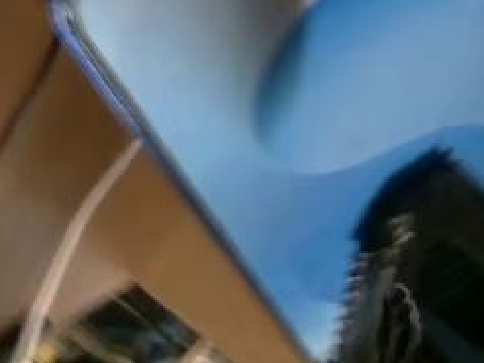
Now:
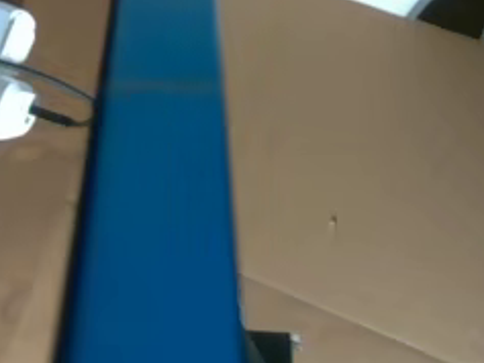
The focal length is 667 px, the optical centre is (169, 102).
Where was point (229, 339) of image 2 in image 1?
on the gripper
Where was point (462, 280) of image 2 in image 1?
out of view
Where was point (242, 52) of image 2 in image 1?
out of view
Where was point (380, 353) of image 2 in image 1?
out of view
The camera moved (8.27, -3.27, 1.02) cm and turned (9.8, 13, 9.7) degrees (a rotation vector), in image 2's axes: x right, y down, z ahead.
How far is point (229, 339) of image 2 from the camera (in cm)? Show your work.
In image 1: it moves with the camera, so can't triangulate
Depth ≈ 6.2 cm
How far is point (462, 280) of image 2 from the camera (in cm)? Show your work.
In image 1: out of view, so can't triangulate
Depth ≈ 82.1 cm
